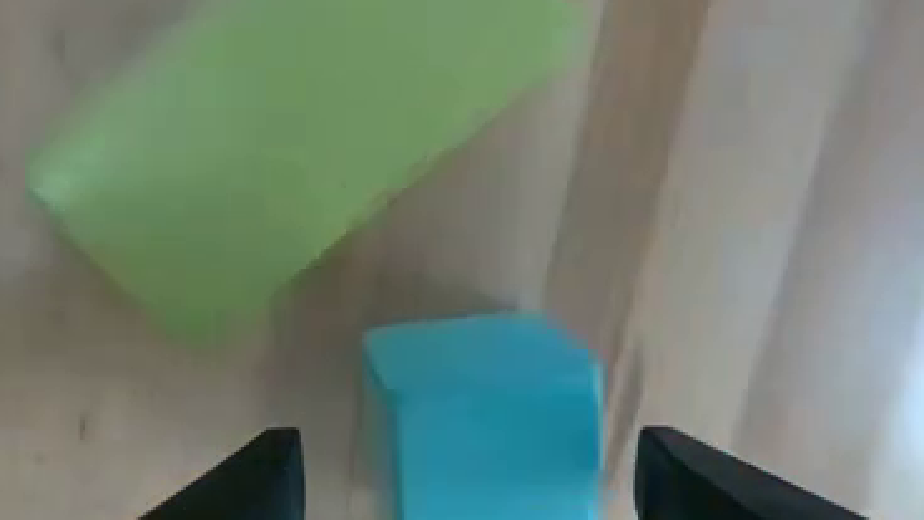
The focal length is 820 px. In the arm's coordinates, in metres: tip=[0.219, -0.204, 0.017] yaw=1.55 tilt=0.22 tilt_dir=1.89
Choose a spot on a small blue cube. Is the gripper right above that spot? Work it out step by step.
Small blue cube: at (480, 450)
Spot straight below the gripper: (480, 459)
Error right in the image ≈ -0.002 m
Error up in the image ≈ 0.003 m
Image right, in the arm's axes = (cos(yaw), sin(yaw)) = (cos(1.55), sin(1.55)) = (0.021, 1.000)
Image up, in the arm's axes = (-sin(yaw), cos(yaw)) = (-1.000, 0.021)
Move = error right × image right + error up × image up = -0.002 × (0.021, 1.000) + 0.003 × (-1.000, 0.021) = (-0.003, -0.002) m
New position = tip + move = (0.219, -0.204) + (-0.003, -0.002) = (0.216, -0.206) m
Distance to move = √((-0.003)² + (-0.002)²) = 0.004 m
Lined up (within 0.02 m)? 0.004 < 0.02, so yes
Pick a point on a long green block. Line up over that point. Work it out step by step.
Long green block: at (300, 106)
Spot straight below the gripper: (480, 459)
Error right in the image ≈ -0.023 m
Error up in the image ≈ 0.046 m
Image right, in the arm's axes = (cos(yaw), sin(yaw)) = (cos(1.55), sin(1.55)) = (0.021, 1.000)
Image up, in the arm's axes = (-sin(yaw), cos(yaw)) = (-1.000, 0.021)
Move = error right × image right + error up × image up = -0.023 × (0.021, 1.000) + 0.046 × (-1.000, 0.021) = (-0.046, -0.022) m
New position = tip + move = (0.219, -0.204) + (-0.046, -0.022) = (0.173, -0.226) m
Distance to move = √((-0.046)² + (-0.022)²) = 0.051 m
Lined up before the move (within 0.02 m)? 0.051 ≥ 0.02, so no
